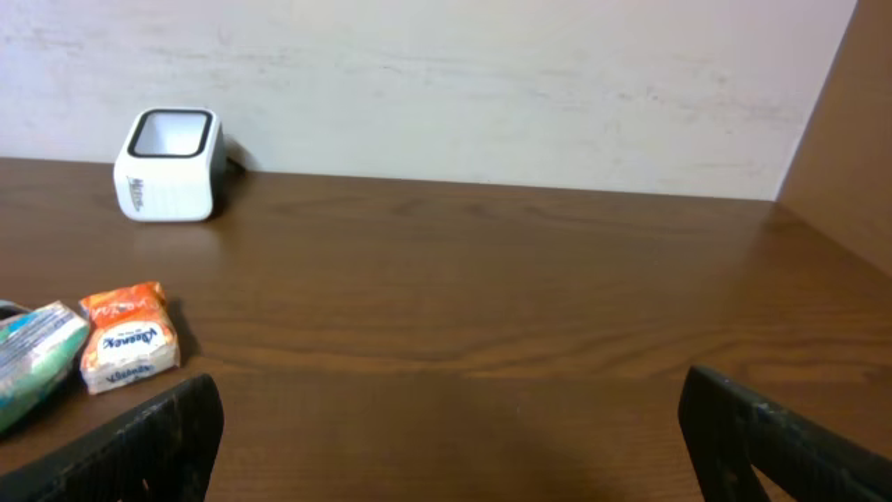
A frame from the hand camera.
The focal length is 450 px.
### To spot the teal packet @ column 45, row 333 near the end of an edge-to-edge sweep of the photo, should the sweep begin at the left or right edge?
right

### Which vertical edge of the frame is not the closest one to the teal packet @ column 45, row 333, left or right?
right

